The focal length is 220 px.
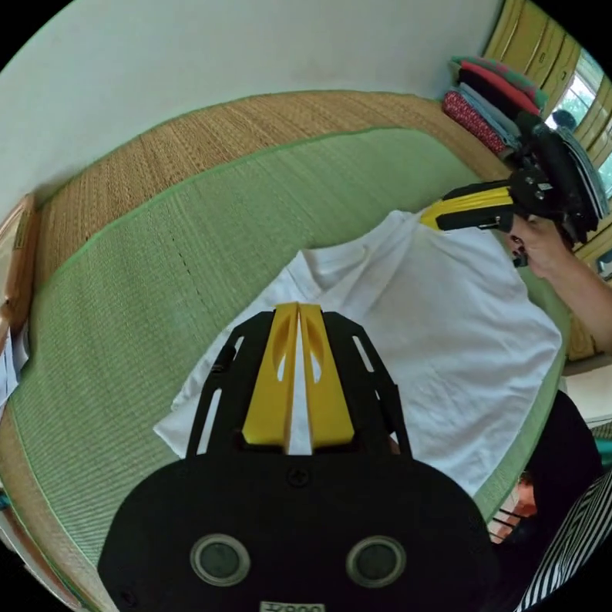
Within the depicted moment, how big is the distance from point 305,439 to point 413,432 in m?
0.131

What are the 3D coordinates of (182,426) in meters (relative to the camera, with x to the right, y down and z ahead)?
(-0.125, 0.122, 0.179)

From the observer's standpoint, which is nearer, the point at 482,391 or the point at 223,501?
the point at 223,501

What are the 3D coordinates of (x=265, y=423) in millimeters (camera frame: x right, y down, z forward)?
(-13, 38, 63)

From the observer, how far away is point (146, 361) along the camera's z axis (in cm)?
20.9

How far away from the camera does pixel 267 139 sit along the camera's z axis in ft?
1.182

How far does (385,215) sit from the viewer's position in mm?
328

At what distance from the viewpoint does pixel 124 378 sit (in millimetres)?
197

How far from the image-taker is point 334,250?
284 mm

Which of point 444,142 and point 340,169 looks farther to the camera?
point 444,142

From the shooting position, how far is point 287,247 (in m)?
0.281

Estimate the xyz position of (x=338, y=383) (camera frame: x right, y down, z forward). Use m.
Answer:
(0.012, 0.029, 0.077)

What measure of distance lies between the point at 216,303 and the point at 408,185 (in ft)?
1.345

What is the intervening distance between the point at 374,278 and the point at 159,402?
1.002 ft

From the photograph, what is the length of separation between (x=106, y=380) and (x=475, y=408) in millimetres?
491

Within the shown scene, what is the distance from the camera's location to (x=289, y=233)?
28.8 centimetres

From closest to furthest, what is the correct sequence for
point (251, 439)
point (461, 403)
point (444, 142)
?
point (251, 439) → point (461, 403) → point (444, 142)

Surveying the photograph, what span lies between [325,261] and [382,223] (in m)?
0.125

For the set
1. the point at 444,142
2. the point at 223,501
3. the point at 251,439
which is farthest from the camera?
the point at 444,142

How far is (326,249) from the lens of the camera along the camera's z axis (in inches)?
11.12

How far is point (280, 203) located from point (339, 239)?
4.09 inches

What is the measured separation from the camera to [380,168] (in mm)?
374
